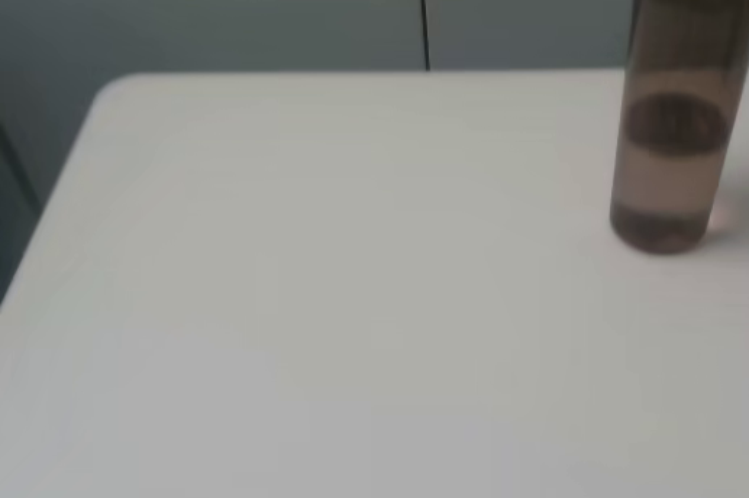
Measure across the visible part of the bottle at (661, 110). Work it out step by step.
Real size ≈ 6.0 cm
Edges: (623, 106), (734, 118)
Apparent size = √((734 − 623)² + (118 − 106)²) = 112 px
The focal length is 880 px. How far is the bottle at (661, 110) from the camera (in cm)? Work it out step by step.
Depth = focal length × real size / apparent size = 880 × 6.0 / 112 = 47.1 cm
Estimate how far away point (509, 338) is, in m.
0.502
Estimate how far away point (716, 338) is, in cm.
50.3
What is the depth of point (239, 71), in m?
0.802
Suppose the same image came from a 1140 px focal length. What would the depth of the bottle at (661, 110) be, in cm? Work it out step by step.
Depth = focal length × real size / apparent size = 1140 × 6.0 / 112 = 61.1 cm
